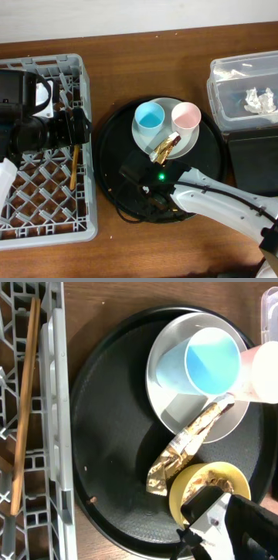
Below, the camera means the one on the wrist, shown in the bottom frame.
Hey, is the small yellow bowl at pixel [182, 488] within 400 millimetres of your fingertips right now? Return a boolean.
true
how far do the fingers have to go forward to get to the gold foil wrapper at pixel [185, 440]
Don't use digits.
two hundred twenty-four millimetres
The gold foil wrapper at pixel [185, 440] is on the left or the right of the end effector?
right
